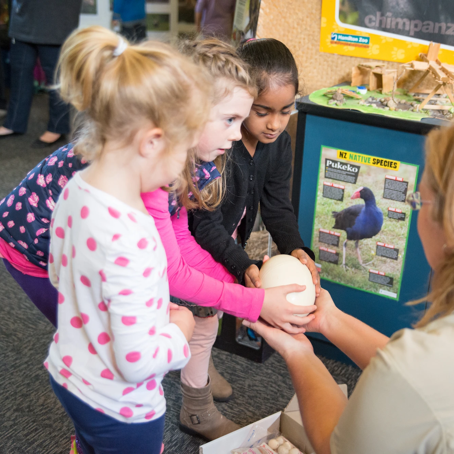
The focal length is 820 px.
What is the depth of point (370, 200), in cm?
223.5
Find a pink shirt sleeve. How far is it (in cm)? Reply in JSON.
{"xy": [194, 277], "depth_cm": 180.3}
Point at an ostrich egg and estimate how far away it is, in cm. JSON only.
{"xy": [288, 276], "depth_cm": 187.7}
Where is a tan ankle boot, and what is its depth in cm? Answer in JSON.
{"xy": [203, 414], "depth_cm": 213.2}
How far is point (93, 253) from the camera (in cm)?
144.2
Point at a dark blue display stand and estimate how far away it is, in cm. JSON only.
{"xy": [304, 202], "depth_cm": 233.3}
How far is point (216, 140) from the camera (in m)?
1.782
